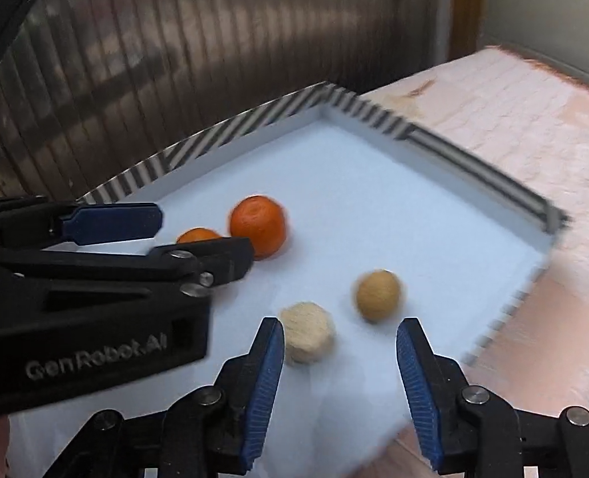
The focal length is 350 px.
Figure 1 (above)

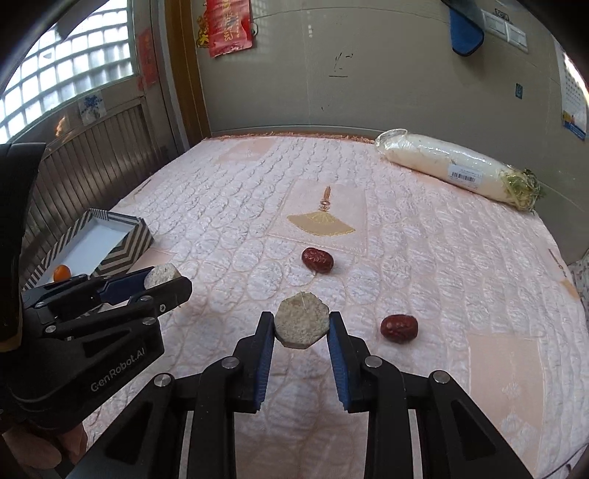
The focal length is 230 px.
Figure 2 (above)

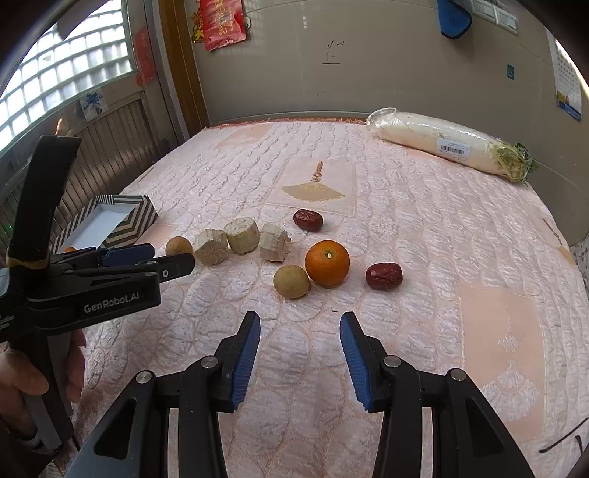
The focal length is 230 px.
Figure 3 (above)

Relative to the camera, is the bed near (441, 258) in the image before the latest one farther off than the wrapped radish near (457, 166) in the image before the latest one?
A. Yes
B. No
B
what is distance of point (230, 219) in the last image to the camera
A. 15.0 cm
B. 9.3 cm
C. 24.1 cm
C
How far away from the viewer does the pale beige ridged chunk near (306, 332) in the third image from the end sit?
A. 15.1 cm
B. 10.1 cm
A
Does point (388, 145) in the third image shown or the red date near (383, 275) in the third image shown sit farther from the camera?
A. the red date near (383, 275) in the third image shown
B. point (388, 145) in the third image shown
B
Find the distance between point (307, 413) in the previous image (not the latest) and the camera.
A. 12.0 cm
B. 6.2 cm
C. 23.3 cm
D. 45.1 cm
A
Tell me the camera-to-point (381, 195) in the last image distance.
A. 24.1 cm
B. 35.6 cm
A
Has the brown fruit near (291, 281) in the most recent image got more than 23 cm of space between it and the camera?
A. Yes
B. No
B
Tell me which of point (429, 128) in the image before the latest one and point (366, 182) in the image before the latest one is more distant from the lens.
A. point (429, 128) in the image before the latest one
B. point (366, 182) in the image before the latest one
A
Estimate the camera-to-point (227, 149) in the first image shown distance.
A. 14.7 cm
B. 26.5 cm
B
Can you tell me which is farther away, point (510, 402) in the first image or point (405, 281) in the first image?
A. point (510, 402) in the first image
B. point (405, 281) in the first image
B
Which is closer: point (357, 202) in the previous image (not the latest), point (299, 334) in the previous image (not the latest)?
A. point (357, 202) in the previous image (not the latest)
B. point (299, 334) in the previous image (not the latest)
B
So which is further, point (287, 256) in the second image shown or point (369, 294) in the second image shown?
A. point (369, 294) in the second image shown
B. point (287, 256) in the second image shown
B
